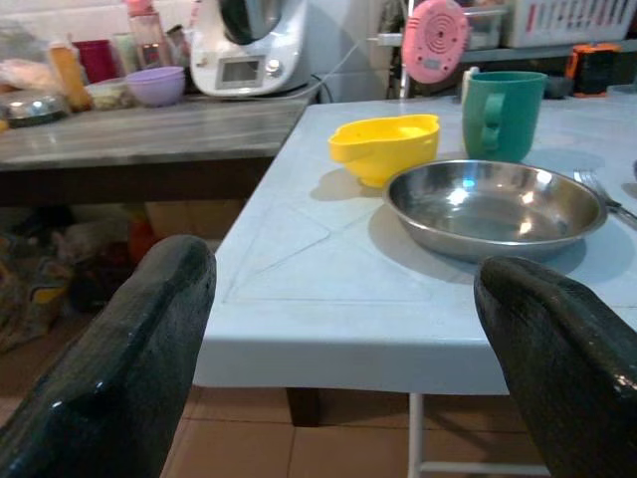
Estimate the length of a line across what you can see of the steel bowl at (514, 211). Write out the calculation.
Real size ≈ 14.3 cm
Edge pixels: (394, 211), (606, 211)
Apparent size = 606 - 394 = 212 px
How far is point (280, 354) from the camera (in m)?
0.236
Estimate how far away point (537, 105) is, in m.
0.411
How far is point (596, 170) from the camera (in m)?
0.424
